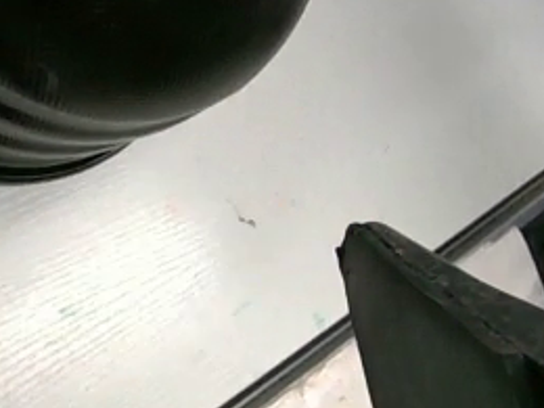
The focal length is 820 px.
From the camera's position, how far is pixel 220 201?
0.406m

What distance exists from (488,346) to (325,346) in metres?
0.357

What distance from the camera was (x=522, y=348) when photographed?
87mm

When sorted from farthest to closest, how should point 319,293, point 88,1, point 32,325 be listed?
1. point 319,293
2. point 32,325
3. point 88,1

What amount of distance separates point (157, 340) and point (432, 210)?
209 mm

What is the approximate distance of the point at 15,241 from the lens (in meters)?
0.333

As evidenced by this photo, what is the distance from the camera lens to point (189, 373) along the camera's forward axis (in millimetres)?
385

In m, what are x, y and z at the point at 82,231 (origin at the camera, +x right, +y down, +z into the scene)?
(-0.084, 0.012, 0.354)

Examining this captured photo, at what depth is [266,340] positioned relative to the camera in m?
0.417

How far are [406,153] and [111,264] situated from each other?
0.212 m

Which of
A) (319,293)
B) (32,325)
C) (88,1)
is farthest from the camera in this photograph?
(319,293)

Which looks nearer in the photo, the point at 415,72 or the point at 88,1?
the point at 88,1

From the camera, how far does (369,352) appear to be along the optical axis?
0.135 m

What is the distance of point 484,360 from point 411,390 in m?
0.027

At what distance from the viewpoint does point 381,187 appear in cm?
48.2

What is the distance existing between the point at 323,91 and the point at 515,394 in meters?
0.386

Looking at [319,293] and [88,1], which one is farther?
[319,293]

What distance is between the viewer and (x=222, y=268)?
403 mm

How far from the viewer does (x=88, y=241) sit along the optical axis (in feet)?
1.168

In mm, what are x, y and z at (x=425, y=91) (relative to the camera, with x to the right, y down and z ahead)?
(93, -71, 518)

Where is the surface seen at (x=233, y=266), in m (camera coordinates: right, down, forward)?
(-0.021, 0.030, 0.408)

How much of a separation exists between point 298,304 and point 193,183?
88mm
